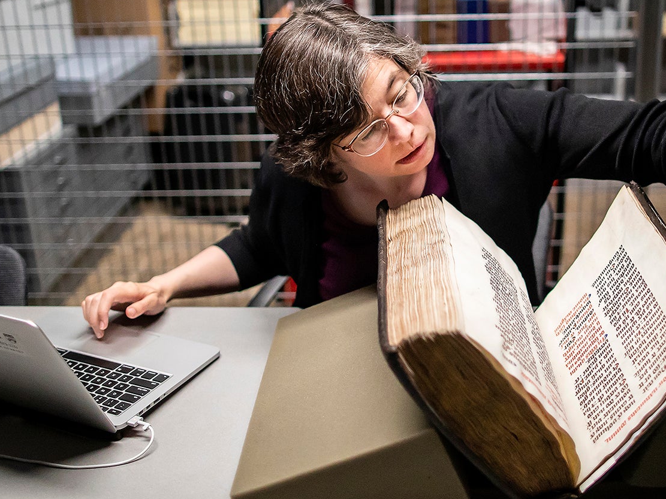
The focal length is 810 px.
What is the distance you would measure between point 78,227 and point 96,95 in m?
0.51

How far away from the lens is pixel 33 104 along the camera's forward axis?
8.63 feet

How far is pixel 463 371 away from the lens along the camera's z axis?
0.63m

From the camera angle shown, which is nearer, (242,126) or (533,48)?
(533,48)

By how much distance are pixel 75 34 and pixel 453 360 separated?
9.01 feet

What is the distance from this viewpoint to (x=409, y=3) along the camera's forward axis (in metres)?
2.29

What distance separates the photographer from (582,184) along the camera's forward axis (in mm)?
2921

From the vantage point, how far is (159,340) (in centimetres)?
110

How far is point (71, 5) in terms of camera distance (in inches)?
115

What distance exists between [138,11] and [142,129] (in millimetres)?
476

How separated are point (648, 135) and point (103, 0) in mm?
2674

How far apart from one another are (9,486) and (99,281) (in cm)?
210

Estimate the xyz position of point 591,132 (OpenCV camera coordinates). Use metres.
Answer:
(0.37, -0.17, 1.13)

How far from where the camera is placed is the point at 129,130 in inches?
130

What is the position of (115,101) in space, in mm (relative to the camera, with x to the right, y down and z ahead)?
(-729, -499, 2784)

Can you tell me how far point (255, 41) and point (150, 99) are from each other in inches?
26.8

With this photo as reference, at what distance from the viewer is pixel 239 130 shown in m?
3.52

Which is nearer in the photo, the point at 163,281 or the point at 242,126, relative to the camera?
the point at 163,281

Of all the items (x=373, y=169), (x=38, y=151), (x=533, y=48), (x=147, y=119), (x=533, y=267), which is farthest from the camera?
(x=147, y=119)

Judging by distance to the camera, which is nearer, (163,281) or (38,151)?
(163,281)

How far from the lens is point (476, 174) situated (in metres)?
1.19

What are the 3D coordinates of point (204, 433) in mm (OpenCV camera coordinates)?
(-141, 203, 906)

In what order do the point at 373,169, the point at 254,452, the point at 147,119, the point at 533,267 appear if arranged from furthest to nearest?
the point at 147,119 → the point at 533,267 → the point at 373,169 → the point at 254,452
